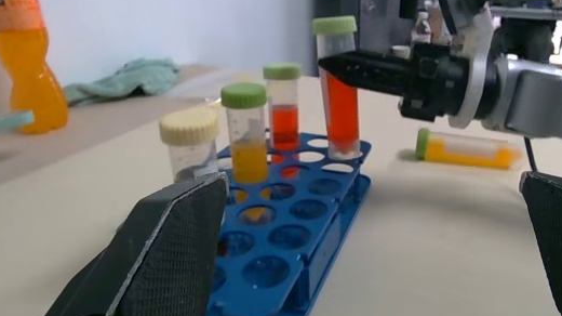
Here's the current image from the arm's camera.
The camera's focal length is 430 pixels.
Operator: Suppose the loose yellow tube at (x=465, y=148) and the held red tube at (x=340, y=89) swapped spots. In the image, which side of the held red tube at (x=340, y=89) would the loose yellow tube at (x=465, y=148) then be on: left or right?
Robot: left
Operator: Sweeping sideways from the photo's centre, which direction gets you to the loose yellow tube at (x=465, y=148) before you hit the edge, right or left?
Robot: right
